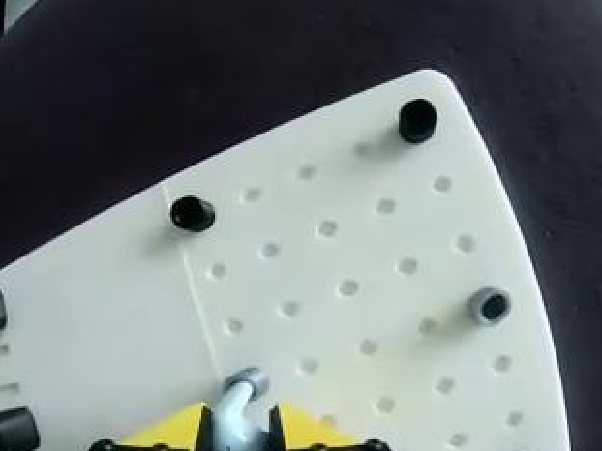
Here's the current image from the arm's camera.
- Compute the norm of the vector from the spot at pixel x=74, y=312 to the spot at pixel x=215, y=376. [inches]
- Roughly 2.7 inches.
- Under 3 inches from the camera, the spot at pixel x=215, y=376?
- No.
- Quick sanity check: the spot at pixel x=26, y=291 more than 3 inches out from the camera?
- Yes.
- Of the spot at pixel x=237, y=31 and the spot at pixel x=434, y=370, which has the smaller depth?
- The nearer one is the spot at pixel x=434, y=370.
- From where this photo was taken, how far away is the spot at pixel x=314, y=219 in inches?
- That's 5.2 inches.
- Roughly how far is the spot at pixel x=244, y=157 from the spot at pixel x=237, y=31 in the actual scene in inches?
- Estimated: 2.4 inches.
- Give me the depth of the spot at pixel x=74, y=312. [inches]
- Close to 5.8 inches.
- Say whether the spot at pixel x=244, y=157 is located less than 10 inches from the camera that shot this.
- Yes.
